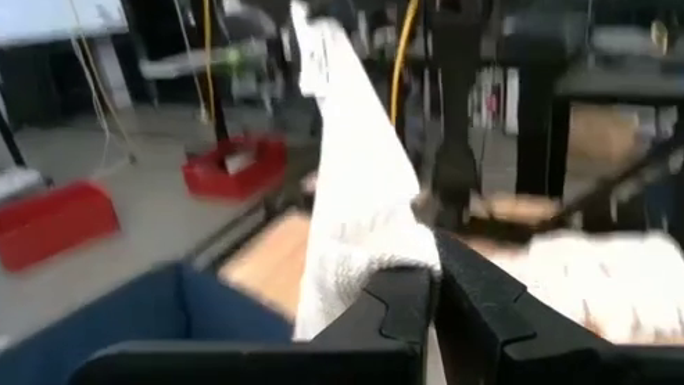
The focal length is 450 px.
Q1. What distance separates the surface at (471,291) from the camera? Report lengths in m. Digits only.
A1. 0.073

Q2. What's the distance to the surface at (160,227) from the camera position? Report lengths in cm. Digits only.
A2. 255.4

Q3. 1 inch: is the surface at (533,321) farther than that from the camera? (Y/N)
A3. Y

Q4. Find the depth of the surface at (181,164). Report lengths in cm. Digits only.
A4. 339.7

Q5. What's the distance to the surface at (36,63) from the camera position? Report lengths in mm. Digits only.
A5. 3951

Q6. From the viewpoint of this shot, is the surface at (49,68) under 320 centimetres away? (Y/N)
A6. N

